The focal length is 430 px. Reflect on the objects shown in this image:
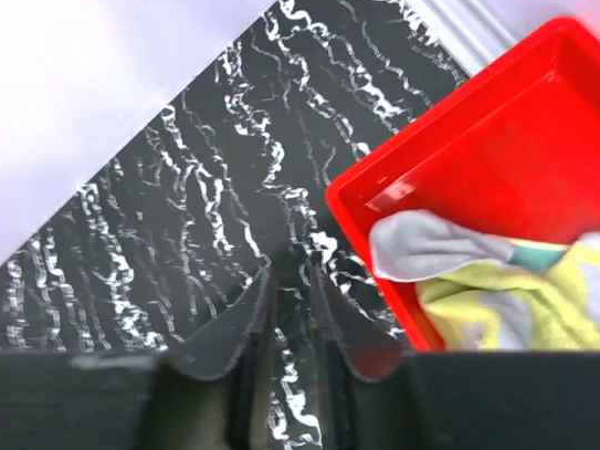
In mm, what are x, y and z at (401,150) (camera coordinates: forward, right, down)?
(459, 108, -79)

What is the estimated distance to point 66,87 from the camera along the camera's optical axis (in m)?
0.588

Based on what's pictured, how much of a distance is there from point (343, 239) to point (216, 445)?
0.481 meters

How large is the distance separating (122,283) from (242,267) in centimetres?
23.4

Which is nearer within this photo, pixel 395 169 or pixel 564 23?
pixel 564 23

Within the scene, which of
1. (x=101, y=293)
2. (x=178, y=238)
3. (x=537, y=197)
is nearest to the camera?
(x=537, y=197)

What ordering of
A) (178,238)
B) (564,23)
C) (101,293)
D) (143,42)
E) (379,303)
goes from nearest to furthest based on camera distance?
(564,23) → (379,303) → (143,42) → (178,238) → (101,293)

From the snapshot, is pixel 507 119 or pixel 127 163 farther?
pixel 127 163

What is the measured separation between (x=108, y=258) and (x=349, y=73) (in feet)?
1.603

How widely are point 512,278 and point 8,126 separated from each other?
65.9cm

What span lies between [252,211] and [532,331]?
370 millimetres

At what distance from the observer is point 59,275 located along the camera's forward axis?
2.535ft

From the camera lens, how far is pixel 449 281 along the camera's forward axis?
43.7 cm

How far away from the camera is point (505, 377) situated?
0.033m

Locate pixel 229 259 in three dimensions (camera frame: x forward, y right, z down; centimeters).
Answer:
(61.6, -10.1, 4.9)

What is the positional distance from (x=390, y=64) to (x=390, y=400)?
1.814 feet

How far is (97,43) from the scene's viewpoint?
0.556 meters

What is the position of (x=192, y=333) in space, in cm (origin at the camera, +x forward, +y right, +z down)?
(8.9, -2.2, 2.2)

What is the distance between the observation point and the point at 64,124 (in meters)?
0.640

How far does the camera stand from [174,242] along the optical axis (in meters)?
0.665

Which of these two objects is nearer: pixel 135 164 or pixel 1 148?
pixel 1 148

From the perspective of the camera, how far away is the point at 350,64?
0.570m

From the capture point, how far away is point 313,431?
1.746ft
